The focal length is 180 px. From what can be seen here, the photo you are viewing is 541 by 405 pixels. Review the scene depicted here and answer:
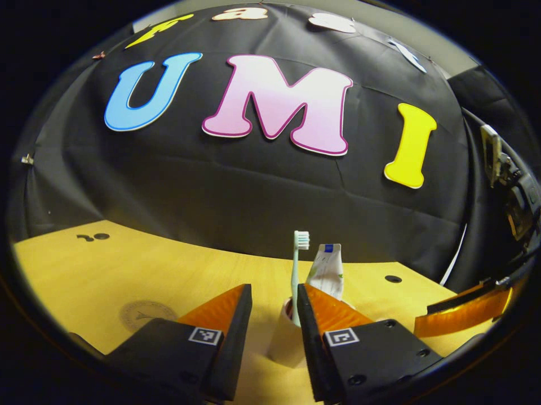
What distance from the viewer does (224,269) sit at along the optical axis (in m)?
0.370

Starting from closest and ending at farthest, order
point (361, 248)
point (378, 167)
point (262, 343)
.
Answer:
point (262, 343)
point (378, 167)
point (361, 248)

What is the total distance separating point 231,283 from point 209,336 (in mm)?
283

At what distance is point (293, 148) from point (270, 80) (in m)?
0.220

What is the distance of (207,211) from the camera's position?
0.445 m

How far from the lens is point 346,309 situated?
89 mm

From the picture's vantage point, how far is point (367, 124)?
392 mm

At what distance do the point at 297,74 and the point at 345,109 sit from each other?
169 mm

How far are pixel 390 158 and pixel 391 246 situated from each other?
0.314 meters

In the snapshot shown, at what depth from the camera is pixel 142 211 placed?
44.3 centimetres

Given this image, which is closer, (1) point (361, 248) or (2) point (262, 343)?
(2) point (262, 343)

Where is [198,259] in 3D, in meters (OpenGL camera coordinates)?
(-0.176, -0.156, -0.395)

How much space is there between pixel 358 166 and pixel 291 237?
27.7 centimetres

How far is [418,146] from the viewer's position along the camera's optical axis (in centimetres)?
39.5

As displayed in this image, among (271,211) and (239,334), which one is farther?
(271,211)

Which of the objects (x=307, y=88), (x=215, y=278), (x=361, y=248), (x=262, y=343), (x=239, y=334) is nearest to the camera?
(x=239, y=334)

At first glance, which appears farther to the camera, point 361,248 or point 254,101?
point 361,248

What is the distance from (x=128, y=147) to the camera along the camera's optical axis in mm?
370

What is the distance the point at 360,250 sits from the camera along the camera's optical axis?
18.54 inches

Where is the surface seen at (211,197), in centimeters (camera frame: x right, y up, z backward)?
(-14.8, 1.4, -43.2)

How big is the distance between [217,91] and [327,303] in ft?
1.640

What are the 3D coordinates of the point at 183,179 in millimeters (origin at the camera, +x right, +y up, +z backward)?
(-219, 66, -415)

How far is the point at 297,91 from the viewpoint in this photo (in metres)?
0.370
